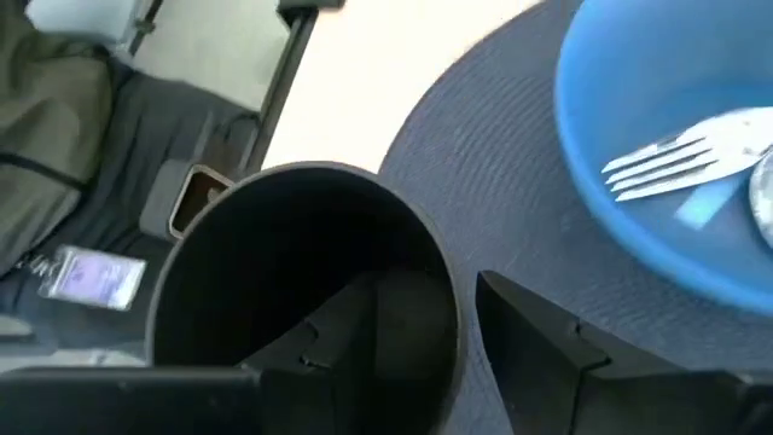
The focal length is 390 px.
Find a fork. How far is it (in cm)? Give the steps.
Pixel: (720, 146)
Endpoints: (684, 130), (701, 183)
Size in the image = √((701 − 684)² + (183 − 130)²) = 56 px
Real size ≈ 2.6 cm
Depth = focal length × real size ÷ size in the image = 390 × 2.6 ÷ 56 = 18.1 cm
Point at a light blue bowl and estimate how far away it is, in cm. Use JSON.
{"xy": [667, 61], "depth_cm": 18.7}
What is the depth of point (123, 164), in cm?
56.5
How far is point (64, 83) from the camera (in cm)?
52.3
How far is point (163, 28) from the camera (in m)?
1.767
